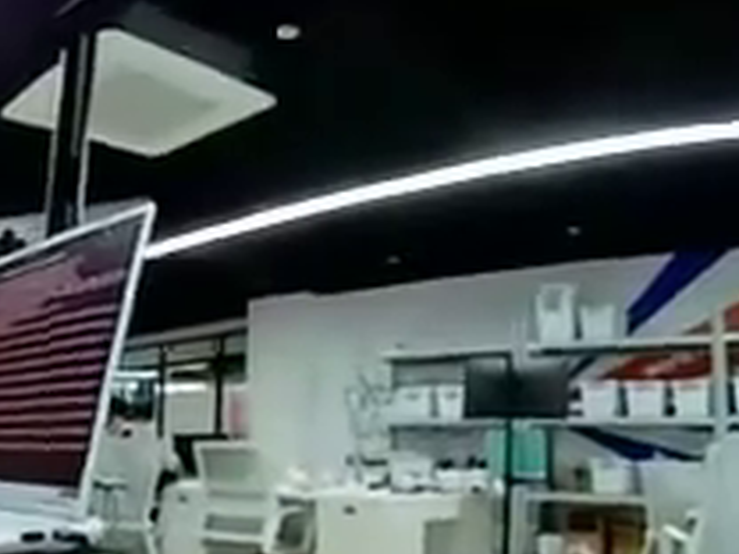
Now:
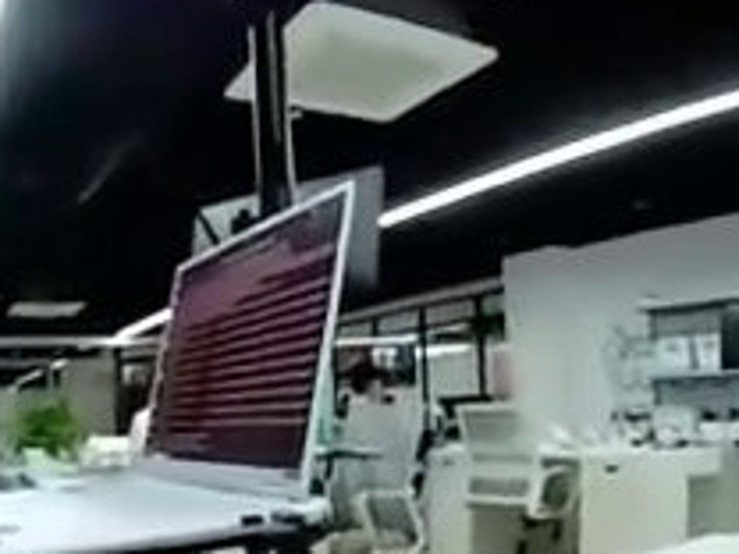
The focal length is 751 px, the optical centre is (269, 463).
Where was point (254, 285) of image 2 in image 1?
[35, 306]
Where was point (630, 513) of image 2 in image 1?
[366, 553]
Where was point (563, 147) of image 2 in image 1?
[325, 196]
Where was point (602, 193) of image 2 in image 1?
[357, 244]
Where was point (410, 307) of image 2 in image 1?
[152, 343]
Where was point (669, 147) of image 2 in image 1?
[431, 205]
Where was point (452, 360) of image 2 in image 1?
[189, 398]
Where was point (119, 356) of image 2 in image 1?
out of view
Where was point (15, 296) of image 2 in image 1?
out of view
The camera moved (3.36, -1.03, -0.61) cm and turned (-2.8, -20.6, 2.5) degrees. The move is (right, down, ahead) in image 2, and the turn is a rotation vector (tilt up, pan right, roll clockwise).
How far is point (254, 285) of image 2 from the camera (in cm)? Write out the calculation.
Match in image 1: (35, 306)
Lens distortion: too large to triangulate
Estimated depth ≈ 65.7 cm
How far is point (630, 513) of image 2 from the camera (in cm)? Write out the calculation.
Match in image 1: (366, 553)
Lens distortion: too large to triangulate
Estimated depth ≈ 317.9 cm
